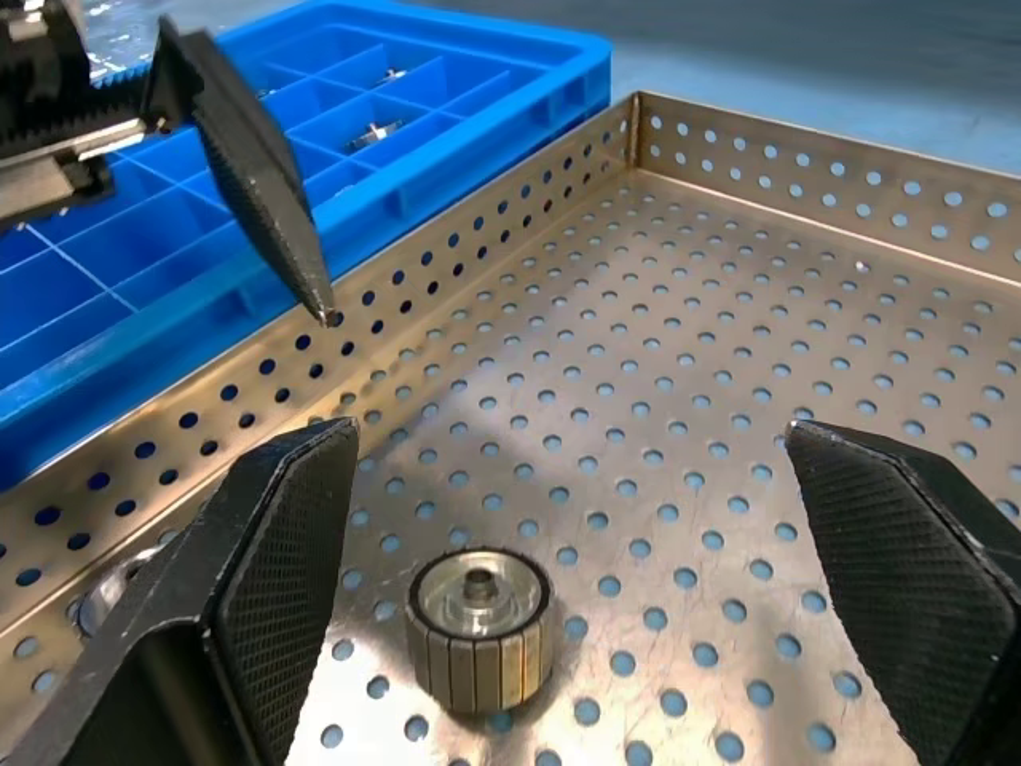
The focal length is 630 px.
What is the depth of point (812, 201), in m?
0.28
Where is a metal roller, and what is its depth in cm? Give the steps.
Position in the image: (480, 615)
Endpoints: (479, 549), (479, 712)
Size in the image = 712 - 549 = 163 px
Physical size: about 3.8 cm
Distance from the camera = focal length * physical size / size in the image = 630 * 3.8 / 163 = 14.7 cm
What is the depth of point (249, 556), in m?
0.06
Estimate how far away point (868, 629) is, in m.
0.08
